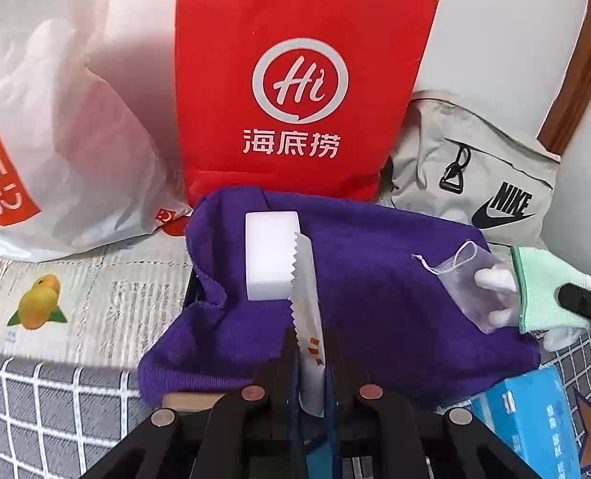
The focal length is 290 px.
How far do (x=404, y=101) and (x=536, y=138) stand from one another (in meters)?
0.512

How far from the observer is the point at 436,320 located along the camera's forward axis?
0.258m

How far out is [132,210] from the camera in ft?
0.831

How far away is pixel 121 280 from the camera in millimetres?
243

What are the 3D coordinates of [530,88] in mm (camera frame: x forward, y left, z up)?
(380, -463, 321)

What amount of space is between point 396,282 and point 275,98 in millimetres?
217

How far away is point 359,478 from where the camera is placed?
0.155m

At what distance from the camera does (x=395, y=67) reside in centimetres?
22.6

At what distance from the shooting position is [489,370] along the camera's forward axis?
0.217 metres

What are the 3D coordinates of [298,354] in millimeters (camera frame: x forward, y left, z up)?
(99, -1, -41)

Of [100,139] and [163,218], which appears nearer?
[100,139]

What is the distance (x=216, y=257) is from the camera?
0.249 m

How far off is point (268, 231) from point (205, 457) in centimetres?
21.8

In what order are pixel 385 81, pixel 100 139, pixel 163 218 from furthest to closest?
pixel 163 218 → pixel 385 81 → pixel 100 139

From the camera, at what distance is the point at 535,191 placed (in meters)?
0.331

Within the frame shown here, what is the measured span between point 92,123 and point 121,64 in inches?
6.17

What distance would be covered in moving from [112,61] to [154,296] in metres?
0.289

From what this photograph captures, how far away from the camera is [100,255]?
25.7cm

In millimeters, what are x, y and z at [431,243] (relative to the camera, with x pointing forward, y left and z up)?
(326, -165, -3)

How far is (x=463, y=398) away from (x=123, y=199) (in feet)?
1.178

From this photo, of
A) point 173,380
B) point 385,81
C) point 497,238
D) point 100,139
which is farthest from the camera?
point 497,238

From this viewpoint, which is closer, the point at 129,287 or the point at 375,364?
the point at 375,364

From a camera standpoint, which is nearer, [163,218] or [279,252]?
[279,252]
